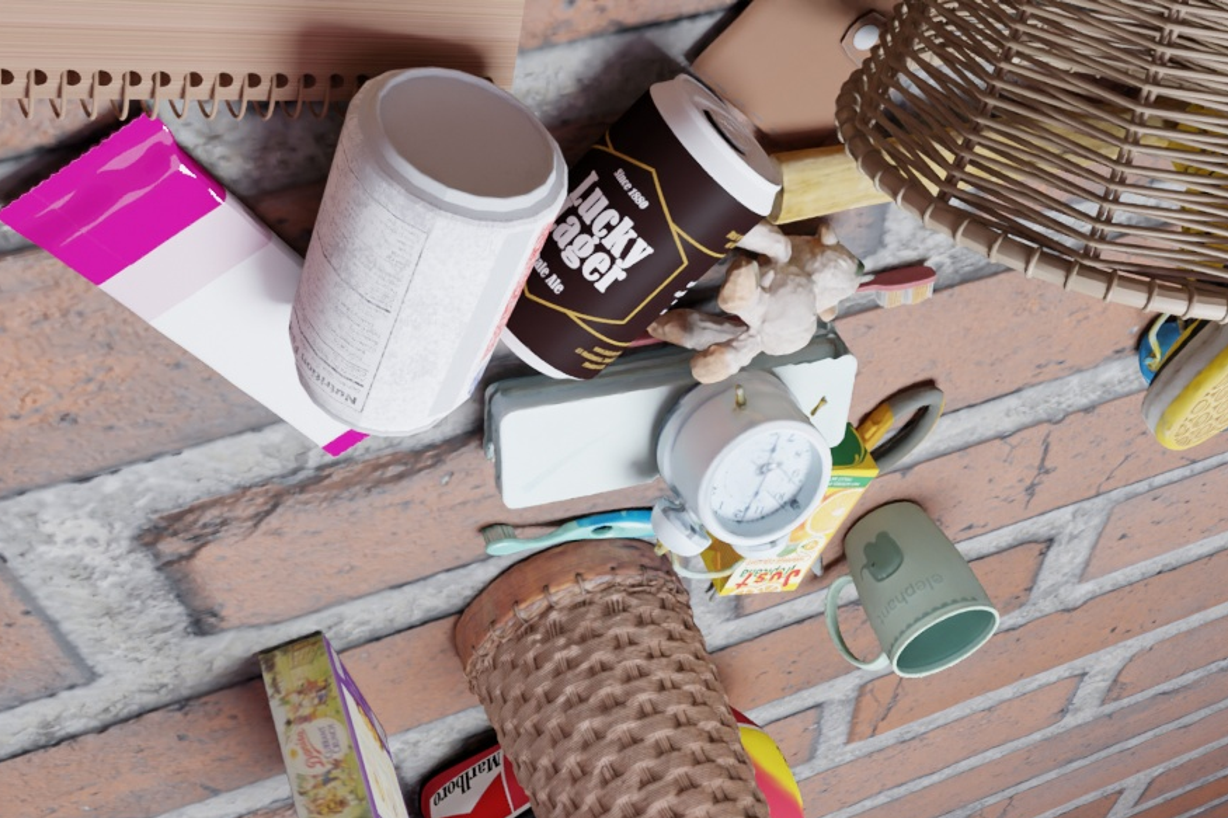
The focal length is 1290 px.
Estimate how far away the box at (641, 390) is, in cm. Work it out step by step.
Edges: (483, 447), (855, 371)
Physical size ≈ 20.1 cm
Size in pixels = √((855 − 483)² + (447 − 371)²) = 380 px
Depth = focal length × physical size ÷ size in pixels = 1290 × 20.1 ÷ 380 = 68.2 cm
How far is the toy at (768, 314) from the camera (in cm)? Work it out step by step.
Edges: (691, 370), (834, 235)
Physical size ≈ 9.6 cm
Size in pixels = √((834 − 691)² + (370 − 235)²) = 197 px
Depth = focal length × physical size ÷ size in pixels = 1290 × 9.6 ÷ 197 = 62.9 cm
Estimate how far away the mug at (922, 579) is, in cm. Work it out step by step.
Edges: (856, 520), (953, 666)
Physical size ≈ 12.3 cm
Size in pixels = √((953 − 856)² + (666 − 520)²) = 175 px
Depth = focal length × physical size ÷ size in pixels = 1290 × 12.3 ÷ 175 = 90.7 cm
